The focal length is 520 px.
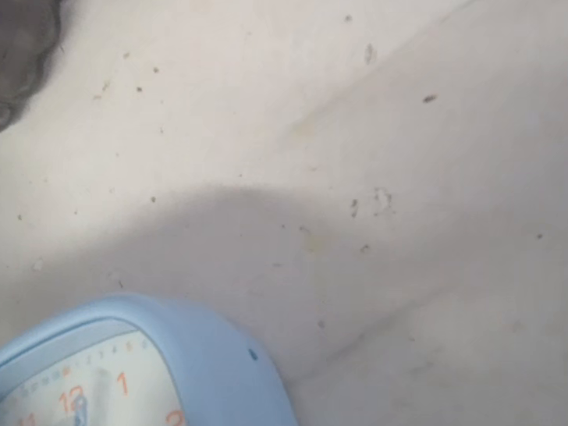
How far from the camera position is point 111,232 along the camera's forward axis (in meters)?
0.15

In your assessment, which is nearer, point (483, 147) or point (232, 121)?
point (483, 147)

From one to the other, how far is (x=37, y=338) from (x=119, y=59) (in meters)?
0.09

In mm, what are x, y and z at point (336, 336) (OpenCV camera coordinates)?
(11, 27, 123)

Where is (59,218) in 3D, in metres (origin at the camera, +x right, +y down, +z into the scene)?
(-0.074, 0.002, 0.161)

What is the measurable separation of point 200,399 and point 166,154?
0.249 feet

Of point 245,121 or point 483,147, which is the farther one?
point 245,121

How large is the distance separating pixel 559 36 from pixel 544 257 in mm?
41

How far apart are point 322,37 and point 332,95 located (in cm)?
1.4

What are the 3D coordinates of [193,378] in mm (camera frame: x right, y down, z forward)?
(-17, 28, 93)

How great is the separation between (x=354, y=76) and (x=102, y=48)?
8.3 centimetres

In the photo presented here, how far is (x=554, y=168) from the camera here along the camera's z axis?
112mm

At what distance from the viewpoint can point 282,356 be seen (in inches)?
5.02

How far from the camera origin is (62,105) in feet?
0.55

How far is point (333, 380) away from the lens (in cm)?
12.2

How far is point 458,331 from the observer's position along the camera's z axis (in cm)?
11.4

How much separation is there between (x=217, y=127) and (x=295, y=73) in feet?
0.08

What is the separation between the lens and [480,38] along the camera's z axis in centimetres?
12.0

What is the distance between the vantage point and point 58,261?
160 millimetres

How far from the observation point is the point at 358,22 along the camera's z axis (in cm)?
13.1
